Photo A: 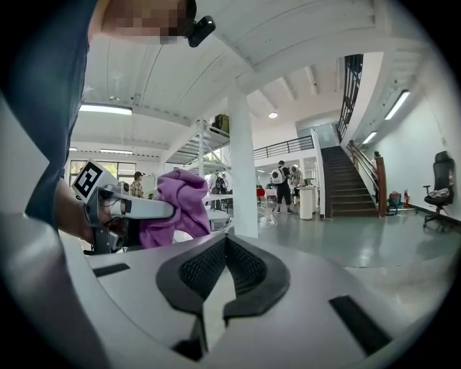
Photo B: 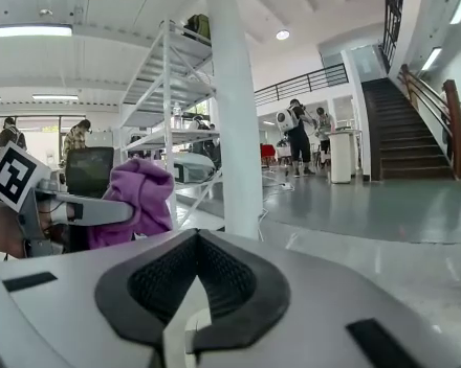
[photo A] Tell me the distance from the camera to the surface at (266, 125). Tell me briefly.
6.63 metres, roughly.
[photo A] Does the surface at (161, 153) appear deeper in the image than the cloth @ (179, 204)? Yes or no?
Yes
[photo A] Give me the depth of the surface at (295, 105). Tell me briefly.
Maybe 5.28 metres.
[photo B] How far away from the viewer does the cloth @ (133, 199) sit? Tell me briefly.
Roughly 0.20 metres.
